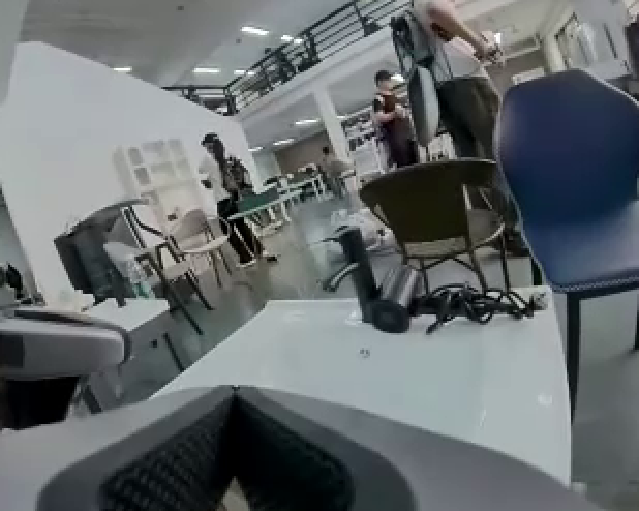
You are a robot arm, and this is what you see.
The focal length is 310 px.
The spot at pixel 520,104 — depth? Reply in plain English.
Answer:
80.2 centimetres or so.
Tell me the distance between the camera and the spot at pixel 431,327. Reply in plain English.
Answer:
Maybe 50.8 centimetres.
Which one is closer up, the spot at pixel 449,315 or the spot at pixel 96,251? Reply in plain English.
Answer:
The spot at pixel 449,315 is closer.
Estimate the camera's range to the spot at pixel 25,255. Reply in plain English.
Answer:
Somewhere near 184.8 centimetres.
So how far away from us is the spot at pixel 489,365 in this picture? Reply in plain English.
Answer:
Its depth is about 40.3 centimetres.
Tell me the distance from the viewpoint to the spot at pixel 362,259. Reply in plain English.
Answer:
Roughly 56.4 centimetres from the viewpoint.
